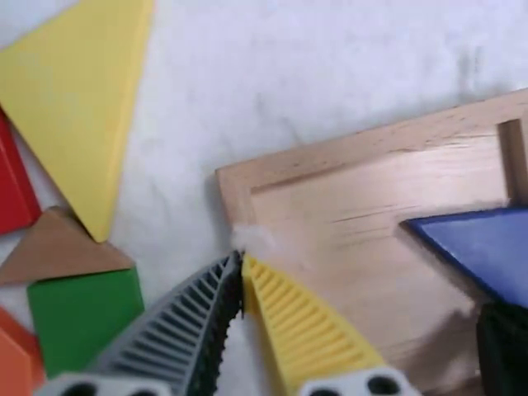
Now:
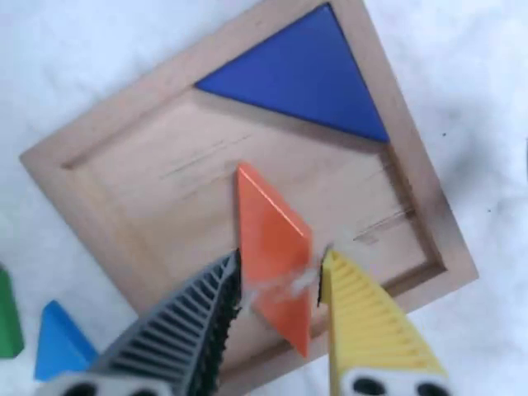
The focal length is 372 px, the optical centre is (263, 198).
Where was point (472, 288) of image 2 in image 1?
out of view
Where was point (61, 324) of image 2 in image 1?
hidden
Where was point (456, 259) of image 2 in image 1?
out of view
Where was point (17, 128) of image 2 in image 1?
[213, 143]
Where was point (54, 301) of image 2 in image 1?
hidden
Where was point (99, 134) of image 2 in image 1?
[297, 171]
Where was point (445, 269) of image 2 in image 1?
out of view
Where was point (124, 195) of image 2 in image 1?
[288, 231]
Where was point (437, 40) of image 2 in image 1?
out of view
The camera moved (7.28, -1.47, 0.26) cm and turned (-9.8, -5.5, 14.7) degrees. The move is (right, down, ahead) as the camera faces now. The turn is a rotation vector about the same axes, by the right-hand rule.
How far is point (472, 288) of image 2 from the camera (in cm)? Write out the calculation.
In image 1: out of view, so can't triangulate
Depth by eye ≈ 15.0 cm
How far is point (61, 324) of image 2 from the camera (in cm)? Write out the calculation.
In image 1: hidden, so can't triangulate
Depth by eye ≈ 14.2 cm
